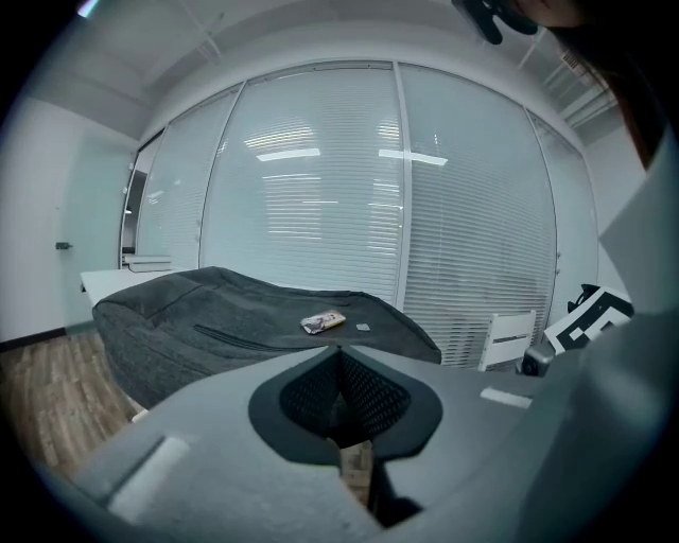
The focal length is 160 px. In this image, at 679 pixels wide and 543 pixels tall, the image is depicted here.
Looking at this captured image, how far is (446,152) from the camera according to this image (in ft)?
2.00

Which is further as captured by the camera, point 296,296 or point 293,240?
point 293,240

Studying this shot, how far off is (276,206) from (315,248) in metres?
0.29

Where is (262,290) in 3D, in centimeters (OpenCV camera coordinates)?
(-17.1, 4.6, 33.5)

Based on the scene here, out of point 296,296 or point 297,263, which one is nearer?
point 296,296

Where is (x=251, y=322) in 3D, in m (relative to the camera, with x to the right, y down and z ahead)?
(-0.117, 0.072, 0.193)

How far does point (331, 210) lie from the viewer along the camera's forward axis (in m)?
0.69

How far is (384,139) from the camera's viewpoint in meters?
0.65

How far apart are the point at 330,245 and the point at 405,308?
1.423 ft

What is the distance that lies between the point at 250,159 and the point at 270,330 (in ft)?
3.15

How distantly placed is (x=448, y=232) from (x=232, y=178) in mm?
1152

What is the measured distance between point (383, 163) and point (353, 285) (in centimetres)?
58.7

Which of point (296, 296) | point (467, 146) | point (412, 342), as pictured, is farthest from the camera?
point (467, 146)

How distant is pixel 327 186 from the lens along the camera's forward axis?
27.10 inches

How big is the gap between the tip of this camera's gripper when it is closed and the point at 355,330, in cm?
15.7

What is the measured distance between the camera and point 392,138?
2.114 ft

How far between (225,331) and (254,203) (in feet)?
2.52

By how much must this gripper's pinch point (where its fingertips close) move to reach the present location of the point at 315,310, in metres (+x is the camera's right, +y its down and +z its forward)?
(-0.055, 0.028, 0.199)

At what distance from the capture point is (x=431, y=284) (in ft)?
2.13

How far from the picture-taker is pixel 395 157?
0.65 meters

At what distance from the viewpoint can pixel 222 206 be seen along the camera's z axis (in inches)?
29.50

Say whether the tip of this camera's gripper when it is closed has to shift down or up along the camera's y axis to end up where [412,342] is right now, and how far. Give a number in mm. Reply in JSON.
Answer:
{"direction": "down", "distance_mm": 57}

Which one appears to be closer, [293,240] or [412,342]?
[412,342]

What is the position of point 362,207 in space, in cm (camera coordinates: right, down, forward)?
(10.1, -27.5, 67.7)

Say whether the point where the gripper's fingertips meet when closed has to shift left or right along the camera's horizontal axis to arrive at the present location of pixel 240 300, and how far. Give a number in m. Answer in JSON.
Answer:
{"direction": "left", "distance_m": 0.173}

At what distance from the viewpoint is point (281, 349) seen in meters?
0.17

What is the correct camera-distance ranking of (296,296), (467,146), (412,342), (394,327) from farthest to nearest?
(467,146)
(296,296)
(394,327)
(412,342)
